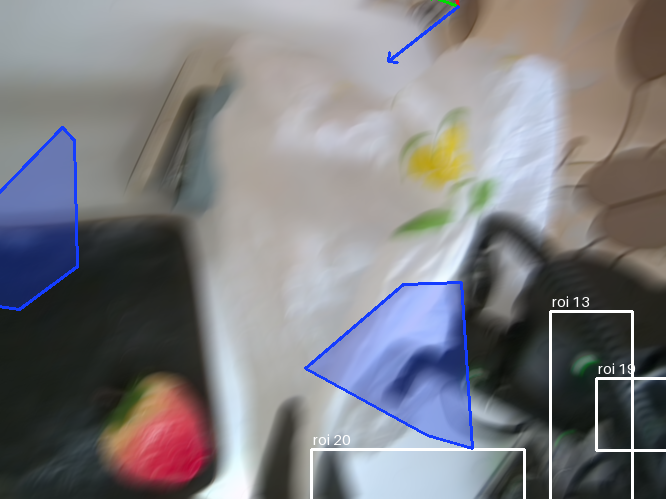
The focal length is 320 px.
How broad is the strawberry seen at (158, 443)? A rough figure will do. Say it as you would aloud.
seven centimetres
